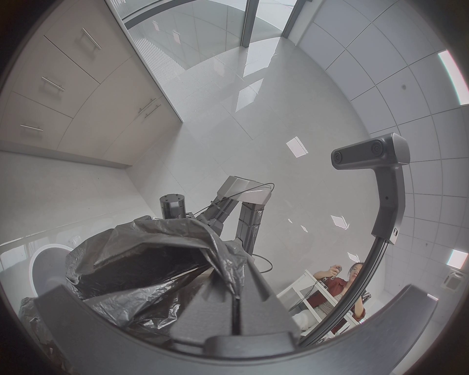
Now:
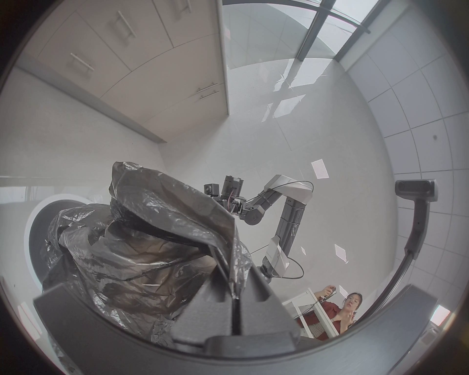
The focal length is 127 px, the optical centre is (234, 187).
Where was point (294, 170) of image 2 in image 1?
[261, 158]
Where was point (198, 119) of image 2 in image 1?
[154, 135]
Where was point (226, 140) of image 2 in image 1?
[185, 148]
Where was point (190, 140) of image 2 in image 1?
[152, 158]
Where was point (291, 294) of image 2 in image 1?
[292, 278]
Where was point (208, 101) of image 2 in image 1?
[155, 116]
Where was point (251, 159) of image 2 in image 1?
[214, 159]
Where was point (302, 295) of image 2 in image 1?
[301, 278]
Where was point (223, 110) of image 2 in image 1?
[174, 120]
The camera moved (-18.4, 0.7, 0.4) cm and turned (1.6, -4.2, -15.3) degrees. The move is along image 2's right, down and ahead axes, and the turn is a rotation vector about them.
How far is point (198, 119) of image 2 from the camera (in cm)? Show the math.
Same point in image 1: (154, 135)
Lens distortion: too large to triangulate
Estimated depth ~ 102.0 cm
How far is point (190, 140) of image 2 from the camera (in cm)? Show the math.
Same point in image 1: (152, 158)
Lens distortion: too large to triangulate
Estimated depth ~ 113.0 cm
